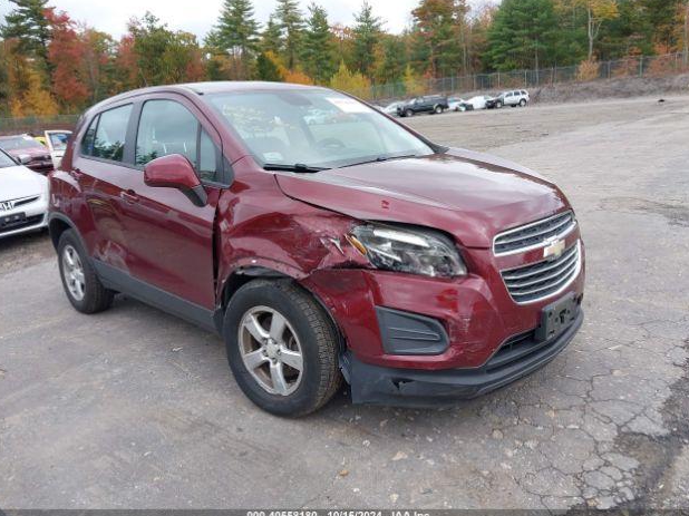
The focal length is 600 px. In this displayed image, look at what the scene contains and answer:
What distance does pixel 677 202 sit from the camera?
8.01 meters

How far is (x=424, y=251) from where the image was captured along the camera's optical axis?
108 inches

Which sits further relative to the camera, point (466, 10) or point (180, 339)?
point (466, 10)

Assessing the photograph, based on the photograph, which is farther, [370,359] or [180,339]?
[180,339]

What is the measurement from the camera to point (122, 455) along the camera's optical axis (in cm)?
311

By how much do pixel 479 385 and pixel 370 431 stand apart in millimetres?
731

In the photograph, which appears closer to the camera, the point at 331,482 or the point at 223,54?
the point at 331,482

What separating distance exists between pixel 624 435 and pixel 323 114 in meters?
2.67

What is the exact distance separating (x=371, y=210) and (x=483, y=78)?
70.5m

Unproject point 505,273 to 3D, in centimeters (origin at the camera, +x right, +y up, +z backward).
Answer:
(76, -7, -282)

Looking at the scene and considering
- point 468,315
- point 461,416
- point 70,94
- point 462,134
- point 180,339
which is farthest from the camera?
point 70,94

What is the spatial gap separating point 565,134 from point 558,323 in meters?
18.2

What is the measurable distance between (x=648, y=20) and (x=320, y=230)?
76.8m

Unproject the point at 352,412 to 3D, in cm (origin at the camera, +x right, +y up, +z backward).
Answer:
(5, -87, -337)

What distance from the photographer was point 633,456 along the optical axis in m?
2.85

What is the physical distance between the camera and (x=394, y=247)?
9.11 feet

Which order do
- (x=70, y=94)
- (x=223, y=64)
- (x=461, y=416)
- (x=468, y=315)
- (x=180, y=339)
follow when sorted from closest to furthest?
(x=468, y=315) < (x=461, y=416) < (x=180, y=339) < (x=70, y=94) < (x=223, y=64)

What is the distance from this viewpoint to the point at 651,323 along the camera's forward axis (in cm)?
432

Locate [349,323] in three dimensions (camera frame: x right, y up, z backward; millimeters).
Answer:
(24, -312, -2849)

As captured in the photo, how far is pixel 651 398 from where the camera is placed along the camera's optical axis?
3337mm

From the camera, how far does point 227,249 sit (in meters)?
3.32

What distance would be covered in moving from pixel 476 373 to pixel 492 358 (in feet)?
0.36

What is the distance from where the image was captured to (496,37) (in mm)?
71272
